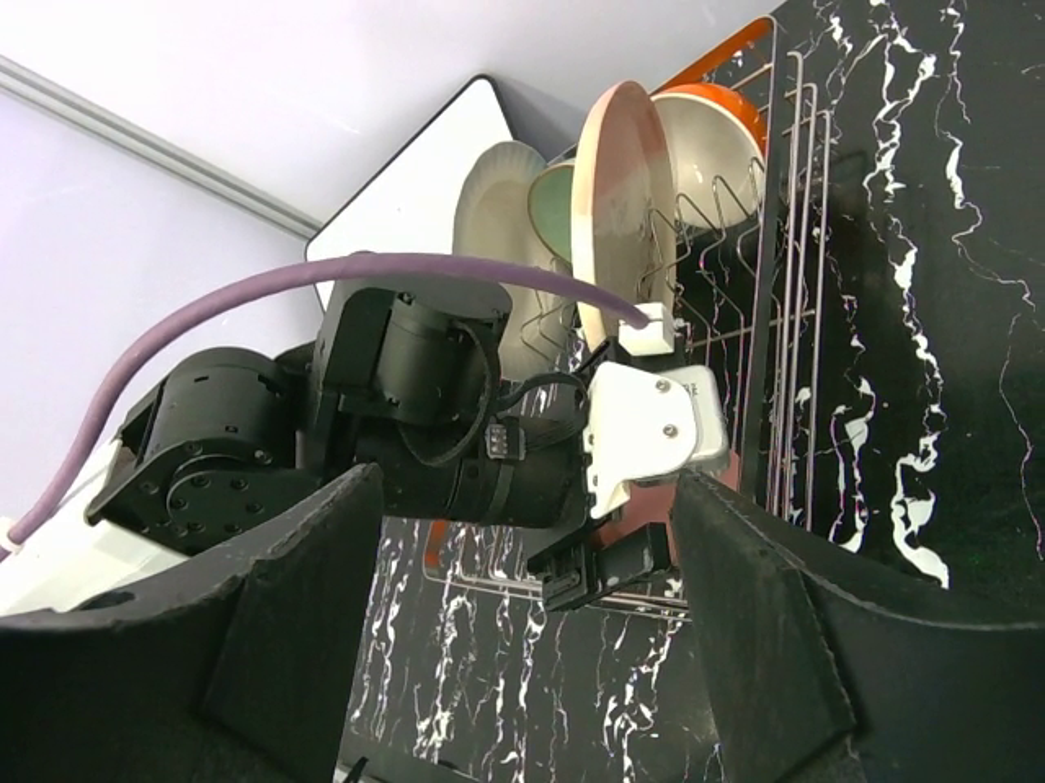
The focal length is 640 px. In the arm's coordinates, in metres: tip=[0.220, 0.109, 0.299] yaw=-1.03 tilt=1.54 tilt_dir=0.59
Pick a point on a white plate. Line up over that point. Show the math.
White plate: pixel (492, 221)
Going straight down, the gripper lands at: (1019, 669)
Offset right in the picture ≈ -0.180 m
Offset up in the picture ≈ 0.363 m
Picture right, in the arm's axes = (cos(yaw), sin(yaw)) = (cos(-1.03), sin(-1.03)) = (0.515, -0.857)
Picture up, in the arm's axes = (-sin(yaw), cos(yaw)) = (0.857, 0.515)
Move = offset right · picture right + offset up · picture up = -0.180 · (0.515, -0.857) + 0.363 · (0.857, 0.515) = (0.218, 0.341) m
New position = tip + move = (0.220, 0.109) + (0.218, 0.341) = (0.438, 0.450) m
Distance to move = √(0.218² + 0.341²) = 0.405 m
Lined up before the move (within 0.02 m)? 0.405 ≥ 0.02, so no
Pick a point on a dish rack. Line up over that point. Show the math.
Dish rack: pixel (735, 260)
Going straight down, the gripper lands at: (1019, 669)
Offset right in the picture ≈ -0.070 m
Offset up in the picture ≈ 0.335 m
Picture right, in the arm's axes = (cos(yaw), sin(yaw)) = (cos(-1.03), sin(-1.03)) = (0.515, -0.857)
Picture up, in the arm's axes = (-sin(yaw), cos(yaw)) = (0.857, 0.515)
Move = offset right · picture right + offset up · picture up = -0.070 · (0.515, -0.857) + 0.335 · (0.857, 0.515) = (0.251, 0.233) m
New position = tip + move = (0.220, 0.109) + (0.251, 0.233) = (0.471, 0.342) m
Distance to move = √(0.251² + 0.233²) = 0.342 m
Lined up before the move (within 0.02 m)? 0.342 ≥ 0.02, so no
